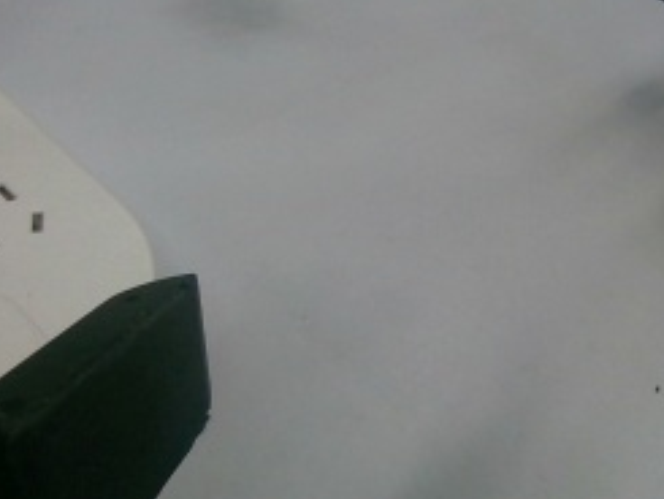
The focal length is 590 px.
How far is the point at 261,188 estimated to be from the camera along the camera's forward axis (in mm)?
239

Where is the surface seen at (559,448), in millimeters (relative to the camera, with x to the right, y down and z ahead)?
(72, 64, 177)

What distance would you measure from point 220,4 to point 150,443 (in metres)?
0.301

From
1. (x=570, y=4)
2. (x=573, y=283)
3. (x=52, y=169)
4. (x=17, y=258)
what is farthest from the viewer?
(x=570, y=4)

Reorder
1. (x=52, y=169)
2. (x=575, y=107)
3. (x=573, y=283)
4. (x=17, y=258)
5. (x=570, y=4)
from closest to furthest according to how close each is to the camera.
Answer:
(x=17, y=258) → (x=52, y=169) → (x=573, y=283) → (x=575, y=107) → (x=570, y=4)

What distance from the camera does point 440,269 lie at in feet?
0.733

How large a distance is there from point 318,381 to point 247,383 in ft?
0.068

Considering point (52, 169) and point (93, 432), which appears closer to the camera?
point (93, 432)

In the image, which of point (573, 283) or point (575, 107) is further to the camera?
point (575, 107)

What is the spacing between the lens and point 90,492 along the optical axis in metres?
0.068

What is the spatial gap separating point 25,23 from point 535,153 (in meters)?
0.244

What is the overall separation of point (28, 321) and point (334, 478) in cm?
8.5

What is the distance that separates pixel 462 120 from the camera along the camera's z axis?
0.298 metres

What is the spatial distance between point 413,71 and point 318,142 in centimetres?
9.1

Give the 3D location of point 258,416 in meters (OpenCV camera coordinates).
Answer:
(-0.020, 0.048, 0.173)

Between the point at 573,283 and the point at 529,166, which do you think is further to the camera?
the point at 529,166

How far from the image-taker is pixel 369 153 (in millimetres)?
266

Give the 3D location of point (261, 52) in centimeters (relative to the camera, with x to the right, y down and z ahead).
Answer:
(-3.4, -9.9, 30.7)

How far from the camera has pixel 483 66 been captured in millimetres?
343

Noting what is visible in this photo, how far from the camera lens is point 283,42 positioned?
12.56 inches

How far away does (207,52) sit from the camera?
0.298 m

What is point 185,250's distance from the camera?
0.694ft

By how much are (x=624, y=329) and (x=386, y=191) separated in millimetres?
112
